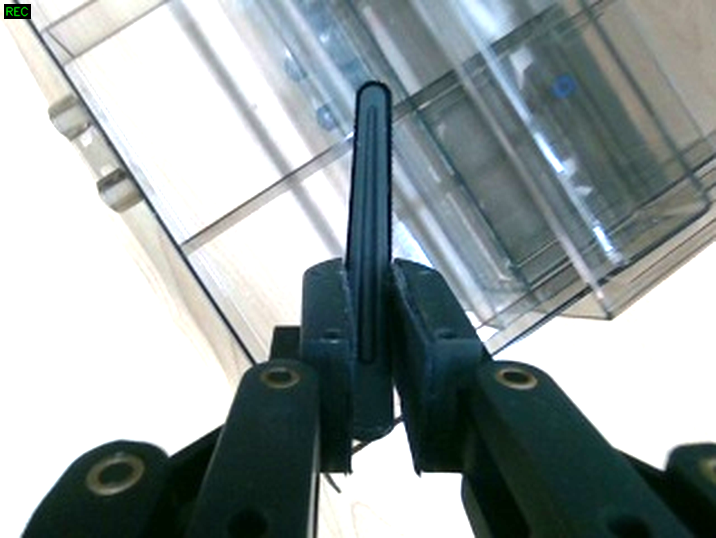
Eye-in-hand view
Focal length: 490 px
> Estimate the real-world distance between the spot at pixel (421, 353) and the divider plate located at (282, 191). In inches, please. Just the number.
6.3
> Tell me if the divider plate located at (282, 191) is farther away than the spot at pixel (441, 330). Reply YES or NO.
YES
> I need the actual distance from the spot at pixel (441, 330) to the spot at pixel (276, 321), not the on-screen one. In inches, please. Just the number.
5.9
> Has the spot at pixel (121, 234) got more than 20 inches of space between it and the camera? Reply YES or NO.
NO
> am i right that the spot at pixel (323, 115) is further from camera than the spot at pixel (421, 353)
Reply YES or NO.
YES
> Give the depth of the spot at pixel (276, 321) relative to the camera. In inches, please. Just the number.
8.6
